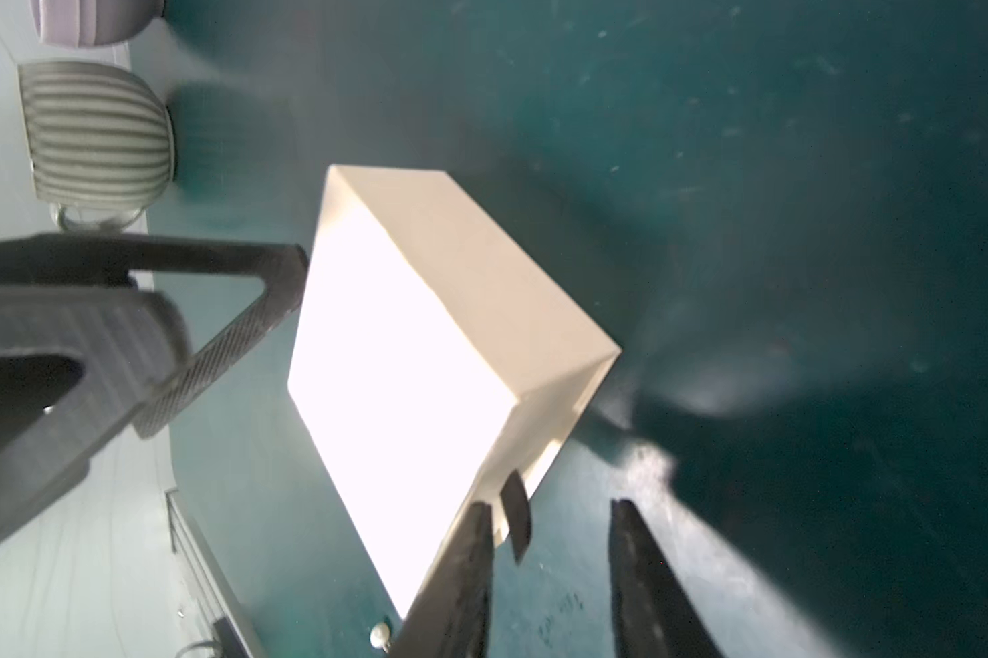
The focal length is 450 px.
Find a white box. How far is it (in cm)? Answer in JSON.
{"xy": [450, 361], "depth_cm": 9.3}
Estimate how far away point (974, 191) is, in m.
0.066
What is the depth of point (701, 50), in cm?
9.0
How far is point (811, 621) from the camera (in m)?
0.087
